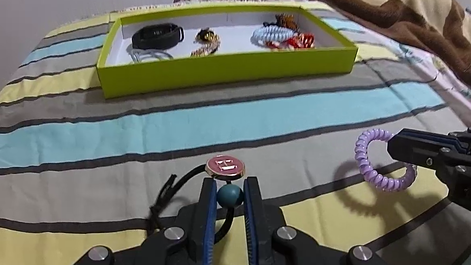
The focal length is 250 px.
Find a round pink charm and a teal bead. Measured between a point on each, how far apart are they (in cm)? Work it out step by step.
Round pink charm: pixel (224, 168), depth ≈ 12.3 cm
Teal bead: pixel (228, 195), depth ≈ 11.1 cm
Offset in the image plane ≈ 1.1 cm
Depth offset = 12.3 − 11.1 = 1.2 cm
Distance = √(offset in the image plane² + depth offset²) = √(1.1² + 1.2²) = 1.6 cm
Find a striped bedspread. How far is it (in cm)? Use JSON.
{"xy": [62, 171], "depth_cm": 15.5}
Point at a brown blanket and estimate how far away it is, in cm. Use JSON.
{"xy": [419, 16], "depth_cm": 56.1}
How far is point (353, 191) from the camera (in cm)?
15.5
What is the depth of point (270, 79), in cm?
24.9
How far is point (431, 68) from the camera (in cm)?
41.0
